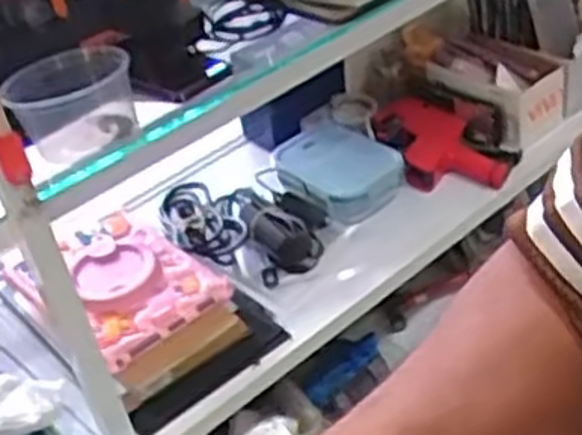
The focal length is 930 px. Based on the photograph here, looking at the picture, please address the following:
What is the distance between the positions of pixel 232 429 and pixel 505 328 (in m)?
0.848

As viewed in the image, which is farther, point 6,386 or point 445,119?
point 445,119

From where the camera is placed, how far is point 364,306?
1.110m

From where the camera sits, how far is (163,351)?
3.343 feet

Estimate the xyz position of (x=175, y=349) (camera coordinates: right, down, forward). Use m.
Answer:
(-0.126, 0.146, 1.022)

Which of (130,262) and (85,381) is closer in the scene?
(85,381)

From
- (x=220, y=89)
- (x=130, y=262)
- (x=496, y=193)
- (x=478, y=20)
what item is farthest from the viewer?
(x=478, y=20)

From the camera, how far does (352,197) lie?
1.193 metres

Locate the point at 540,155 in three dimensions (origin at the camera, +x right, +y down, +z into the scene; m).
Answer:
(0.348, -0.086, 1.275)

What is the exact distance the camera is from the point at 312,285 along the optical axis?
1125 mm

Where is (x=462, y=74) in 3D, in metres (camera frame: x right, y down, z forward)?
(0.240, -0.200, 1.297)

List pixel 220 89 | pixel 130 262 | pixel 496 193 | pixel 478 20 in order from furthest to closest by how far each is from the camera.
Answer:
pixel 478 20 > pixel 496 193 > pixel 130 262 > pixel 220 89

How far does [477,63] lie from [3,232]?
754 mm

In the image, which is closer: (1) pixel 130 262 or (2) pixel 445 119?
(1) pixel 130 262

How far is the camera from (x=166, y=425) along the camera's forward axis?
38.25 inches

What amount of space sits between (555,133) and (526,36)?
0.141 m

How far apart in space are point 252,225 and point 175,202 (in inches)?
5.02

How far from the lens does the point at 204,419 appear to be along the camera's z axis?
3.249 feet

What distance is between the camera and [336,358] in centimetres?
128.3

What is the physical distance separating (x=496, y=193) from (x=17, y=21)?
624 millimetres

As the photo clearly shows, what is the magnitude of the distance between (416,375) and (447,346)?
23 mm

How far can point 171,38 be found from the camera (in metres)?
1.034

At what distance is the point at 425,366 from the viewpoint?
0.358m
